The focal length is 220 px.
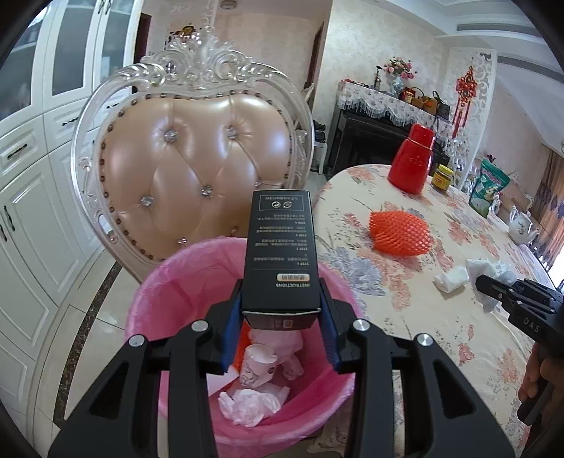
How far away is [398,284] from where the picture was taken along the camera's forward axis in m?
0.308

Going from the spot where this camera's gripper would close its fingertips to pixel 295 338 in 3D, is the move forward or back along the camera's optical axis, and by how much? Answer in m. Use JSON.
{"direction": "forward", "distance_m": 0.181}

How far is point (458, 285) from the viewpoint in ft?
0.980

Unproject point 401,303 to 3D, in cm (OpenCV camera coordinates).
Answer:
(18.1, 10.8, 27.9)

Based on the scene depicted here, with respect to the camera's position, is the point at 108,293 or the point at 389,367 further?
the point at 108,293

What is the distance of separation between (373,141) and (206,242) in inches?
94.24

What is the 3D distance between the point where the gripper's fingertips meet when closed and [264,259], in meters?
0.028

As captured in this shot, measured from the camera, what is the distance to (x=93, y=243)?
3.381 ft

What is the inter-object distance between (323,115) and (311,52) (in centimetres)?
169.8

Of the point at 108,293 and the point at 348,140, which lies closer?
the point at 108,293

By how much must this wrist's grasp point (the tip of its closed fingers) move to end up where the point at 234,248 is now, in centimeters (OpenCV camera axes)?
(-5.9, -1.3, 14.7)

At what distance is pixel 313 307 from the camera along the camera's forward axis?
0.319ft

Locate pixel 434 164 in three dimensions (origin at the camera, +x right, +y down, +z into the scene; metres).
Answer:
(1.954, -0.863, 2.176)

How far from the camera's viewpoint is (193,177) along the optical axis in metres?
0.380

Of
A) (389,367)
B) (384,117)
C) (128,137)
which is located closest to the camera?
(389,367)

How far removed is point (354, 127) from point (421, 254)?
6.775 feet

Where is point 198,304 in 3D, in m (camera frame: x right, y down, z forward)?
(-0.126, 0.110, 0.303)

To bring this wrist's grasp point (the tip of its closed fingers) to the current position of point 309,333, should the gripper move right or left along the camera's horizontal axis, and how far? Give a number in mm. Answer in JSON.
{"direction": "right", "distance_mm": 44}

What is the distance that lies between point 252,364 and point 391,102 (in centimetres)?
268.0

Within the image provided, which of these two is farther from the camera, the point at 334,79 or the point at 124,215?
the point at 334,79

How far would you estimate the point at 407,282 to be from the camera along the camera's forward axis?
12.41 inches

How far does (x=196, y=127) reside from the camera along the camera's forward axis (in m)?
0.347

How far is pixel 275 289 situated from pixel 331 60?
9.308 ft

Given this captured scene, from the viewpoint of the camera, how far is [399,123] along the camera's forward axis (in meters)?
2.057

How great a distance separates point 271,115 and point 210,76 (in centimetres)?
16.1

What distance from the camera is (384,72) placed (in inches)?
75.03

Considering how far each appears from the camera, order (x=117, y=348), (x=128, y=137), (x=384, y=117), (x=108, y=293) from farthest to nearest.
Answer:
(x=384, y=117)
(x=108, y=293)
(x=117, y=348)
(x=128, y=137)
